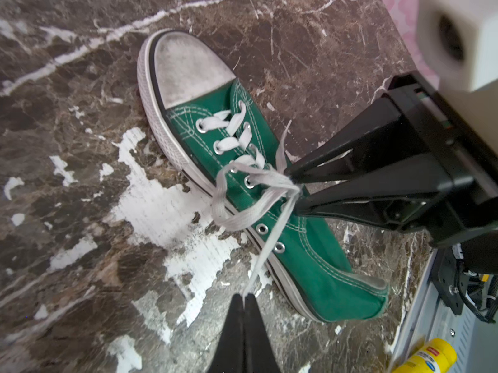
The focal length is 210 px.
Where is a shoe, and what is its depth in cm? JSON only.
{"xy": [213, 134], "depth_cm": 14.8}
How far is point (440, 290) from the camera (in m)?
0.306
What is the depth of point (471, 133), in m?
0.113
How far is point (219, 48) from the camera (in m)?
0.218
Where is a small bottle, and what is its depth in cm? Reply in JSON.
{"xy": [435, 358], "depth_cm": 23.7}
